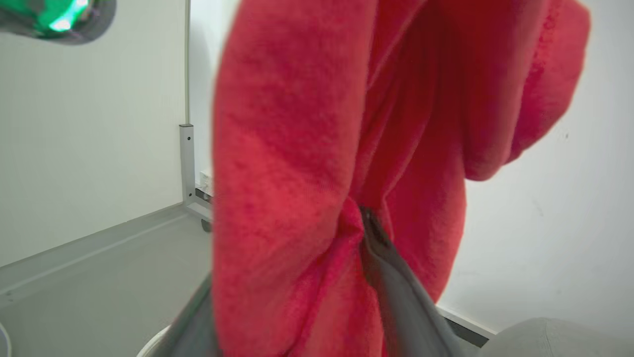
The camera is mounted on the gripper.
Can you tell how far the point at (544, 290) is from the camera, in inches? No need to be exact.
The point at (544, 290) sits about 22 inches away.
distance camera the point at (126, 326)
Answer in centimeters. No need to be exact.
About 56 centimeters.
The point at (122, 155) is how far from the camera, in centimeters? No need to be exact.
69 centimeters, roughly.
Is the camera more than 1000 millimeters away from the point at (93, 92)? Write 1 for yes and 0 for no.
0
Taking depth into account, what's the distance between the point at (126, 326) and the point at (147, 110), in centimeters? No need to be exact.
Looks like 58 centimeters.
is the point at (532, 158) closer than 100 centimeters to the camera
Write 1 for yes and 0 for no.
1
